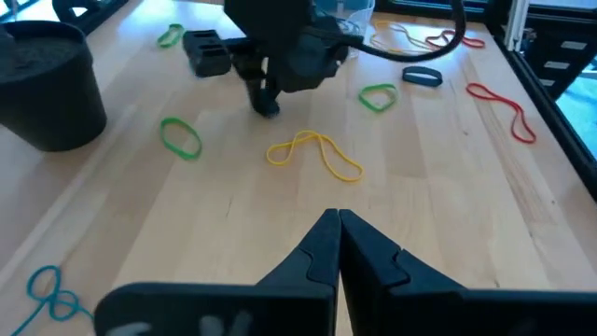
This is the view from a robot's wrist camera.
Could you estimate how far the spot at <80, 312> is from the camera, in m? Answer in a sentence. The spot at <80, 312> is at a depth of 0.231 metres.
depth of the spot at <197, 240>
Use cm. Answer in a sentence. Relative to the camera, the spot at <197, 240> sits at a depth of 27.5 centimetres.
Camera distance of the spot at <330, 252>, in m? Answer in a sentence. The distance from the camera to the spot at <330, 252> is 0.072 metres.
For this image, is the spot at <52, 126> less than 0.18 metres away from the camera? No.
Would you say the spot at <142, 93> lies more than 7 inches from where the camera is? Yes.
